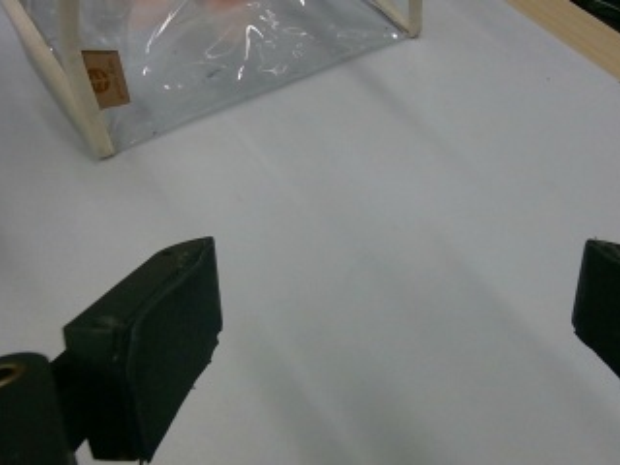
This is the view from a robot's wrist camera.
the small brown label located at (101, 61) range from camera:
223 mm.
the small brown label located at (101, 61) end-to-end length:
29 mm.
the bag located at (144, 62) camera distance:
292 mm.
